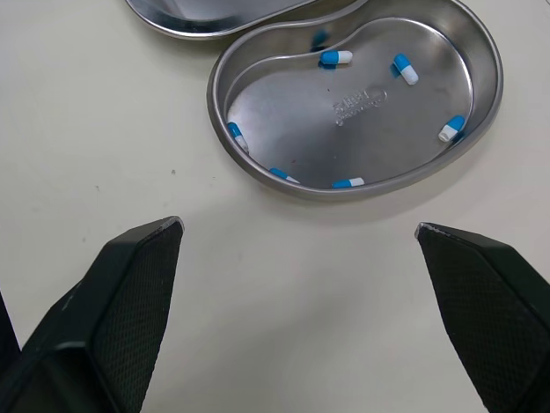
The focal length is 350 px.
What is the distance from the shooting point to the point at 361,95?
0.214m

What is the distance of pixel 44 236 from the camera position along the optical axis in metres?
0.180

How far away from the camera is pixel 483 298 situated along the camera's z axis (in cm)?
7.1

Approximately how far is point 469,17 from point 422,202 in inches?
4.80

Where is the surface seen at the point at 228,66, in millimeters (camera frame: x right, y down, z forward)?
(-26, -77, 190)

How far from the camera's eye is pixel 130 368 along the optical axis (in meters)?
0.064

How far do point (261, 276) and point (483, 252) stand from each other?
4.62 inches

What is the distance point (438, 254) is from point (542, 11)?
259 millimetres

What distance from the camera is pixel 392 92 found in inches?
8.53

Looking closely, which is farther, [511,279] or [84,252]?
[84,252]

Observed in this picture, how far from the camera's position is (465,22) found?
213 mm

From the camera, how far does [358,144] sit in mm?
204

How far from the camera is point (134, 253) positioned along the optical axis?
0.228 ft

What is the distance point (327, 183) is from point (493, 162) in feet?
0.347

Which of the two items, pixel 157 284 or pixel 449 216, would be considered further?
pixel 449 216

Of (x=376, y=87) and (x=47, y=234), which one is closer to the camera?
(x=47, y=234)

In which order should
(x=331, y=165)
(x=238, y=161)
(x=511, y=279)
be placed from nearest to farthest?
(x=511, y=279) → (x=238, y=161) → (x=331, y=165)

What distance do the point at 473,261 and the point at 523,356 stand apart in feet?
0.067

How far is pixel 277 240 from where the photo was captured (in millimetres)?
184

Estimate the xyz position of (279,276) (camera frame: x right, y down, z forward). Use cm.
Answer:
(0.2, 3.6, 17.6)

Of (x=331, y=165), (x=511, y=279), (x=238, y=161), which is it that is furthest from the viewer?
(x=331, y=165)

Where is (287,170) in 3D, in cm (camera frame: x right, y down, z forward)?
(0.7, -2.0, 19.4)

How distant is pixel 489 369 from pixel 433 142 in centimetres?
16.2
